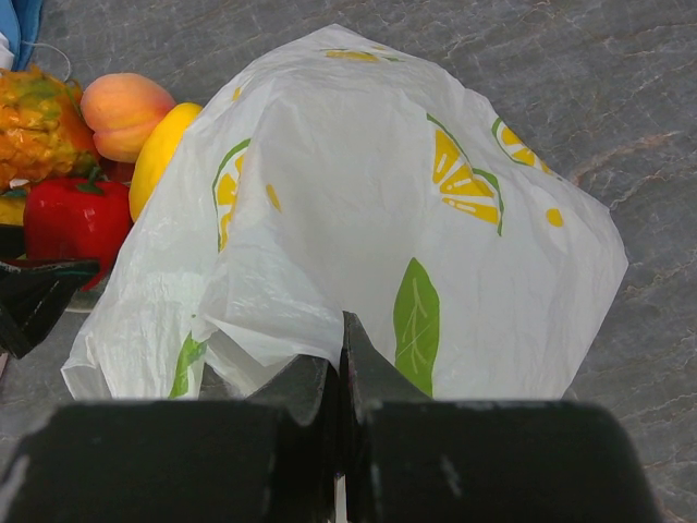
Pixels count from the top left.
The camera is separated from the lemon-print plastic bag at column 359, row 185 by 0.187 m.
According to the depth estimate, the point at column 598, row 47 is 0.381 m from the camera.
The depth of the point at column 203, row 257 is 0.231 m.
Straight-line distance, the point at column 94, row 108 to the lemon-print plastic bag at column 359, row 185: 0.266 m.
